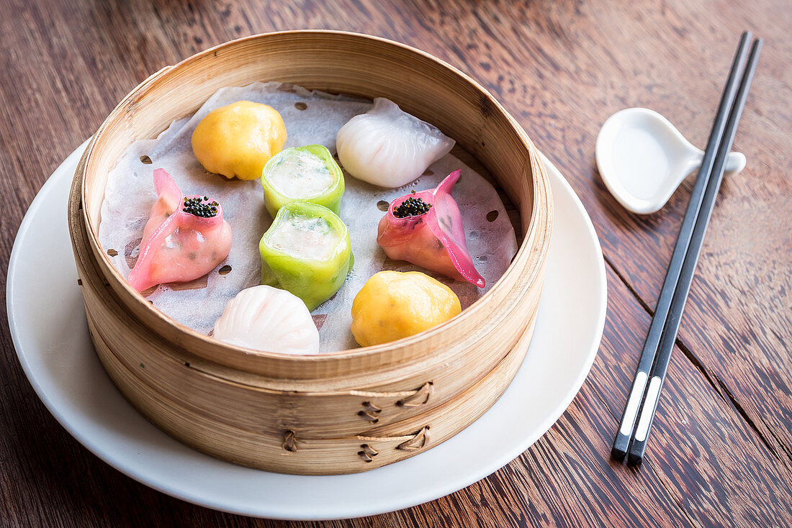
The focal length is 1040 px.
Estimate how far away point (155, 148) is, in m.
0.438
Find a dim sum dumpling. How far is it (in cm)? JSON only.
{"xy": [180, 237], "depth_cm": 40.2}
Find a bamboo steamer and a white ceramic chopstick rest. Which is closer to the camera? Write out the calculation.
Bamboo steamer: at (338, 383), depth: about 34.2 cm
White ceramic chopstick rest: at (648, 158), depth: about 50.4 cm
Compare the depths: 34.2 < 50.4
Answer: bamboo steamer
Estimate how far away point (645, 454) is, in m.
0.412
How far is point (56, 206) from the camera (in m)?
0.430
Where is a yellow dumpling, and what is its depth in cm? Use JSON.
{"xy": [400, 306], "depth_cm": 37.4}
